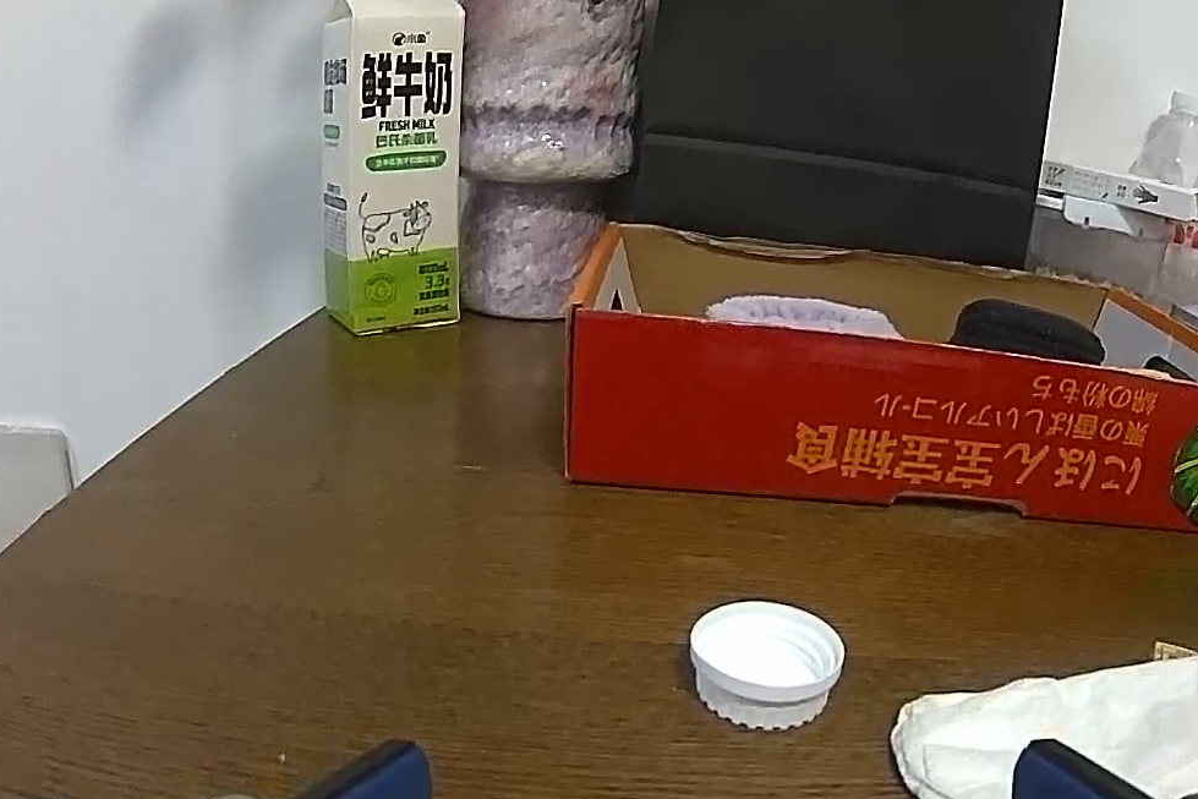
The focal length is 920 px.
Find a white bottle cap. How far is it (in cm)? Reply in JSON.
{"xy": [764, 658], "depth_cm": 23.7}
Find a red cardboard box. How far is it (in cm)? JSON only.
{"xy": [682, 399], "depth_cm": 34.2}
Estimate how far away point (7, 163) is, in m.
0.603
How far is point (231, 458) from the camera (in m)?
0.353
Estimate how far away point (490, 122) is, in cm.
51.0
